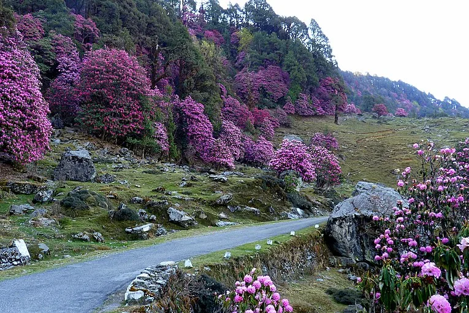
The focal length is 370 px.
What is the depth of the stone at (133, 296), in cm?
674.6
